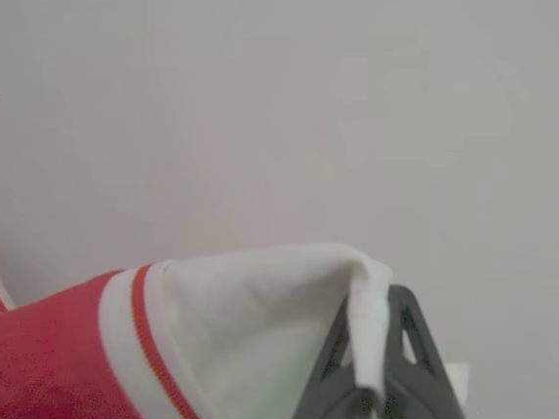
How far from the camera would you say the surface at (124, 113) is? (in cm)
29.4 centimetres

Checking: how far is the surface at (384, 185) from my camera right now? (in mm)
301 millimetres

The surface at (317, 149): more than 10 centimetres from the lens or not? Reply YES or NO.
YES

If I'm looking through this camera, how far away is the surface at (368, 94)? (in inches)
10.3 inches

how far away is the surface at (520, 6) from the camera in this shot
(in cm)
23.2 centimetres

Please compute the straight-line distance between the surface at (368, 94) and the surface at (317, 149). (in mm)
44 millimetres

